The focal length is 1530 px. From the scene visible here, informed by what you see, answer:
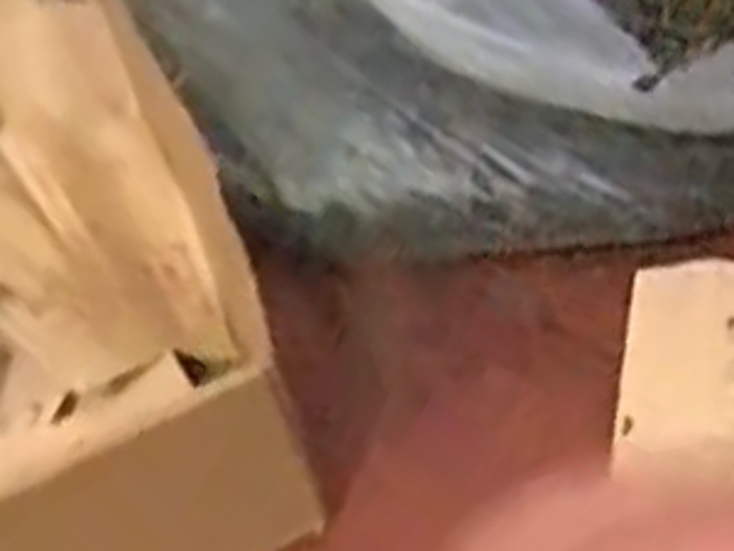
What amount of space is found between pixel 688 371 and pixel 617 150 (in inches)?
3.27

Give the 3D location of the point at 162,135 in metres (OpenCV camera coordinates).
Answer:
(-0.075, -0.052, 0.576)

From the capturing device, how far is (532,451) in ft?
1.64

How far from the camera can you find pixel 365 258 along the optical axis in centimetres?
53.5

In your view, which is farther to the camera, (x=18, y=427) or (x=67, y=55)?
(x=67, y=55)

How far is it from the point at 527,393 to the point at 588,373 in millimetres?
22

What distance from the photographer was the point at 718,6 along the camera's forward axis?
0.57 m

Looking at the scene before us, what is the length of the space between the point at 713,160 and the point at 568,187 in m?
0.05

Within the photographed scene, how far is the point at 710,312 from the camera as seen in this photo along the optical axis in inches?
19.79

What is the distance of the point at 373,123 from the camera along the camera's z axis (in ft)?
1.77

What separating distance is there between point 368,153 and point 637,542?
36.7 cm

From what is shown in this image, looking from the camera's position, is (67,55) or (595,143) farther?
(67,55)

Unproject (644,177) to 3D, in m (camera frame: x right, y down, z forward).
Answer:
(0.097, -0.034, 0.527)

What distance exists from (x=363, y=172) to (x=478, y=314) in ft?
0.21

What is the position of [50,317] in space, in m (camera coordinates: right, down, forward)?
(-0.104, 0.013, 0.525)

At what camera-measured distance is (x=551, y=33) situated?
1.558 ft

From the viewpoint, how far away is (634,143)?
524 millimetres

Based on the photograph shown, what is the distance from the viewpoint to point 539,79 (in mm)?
485

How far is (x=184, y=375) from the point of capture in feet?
1.70

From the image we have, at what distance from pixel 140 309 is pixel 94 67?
0.11m
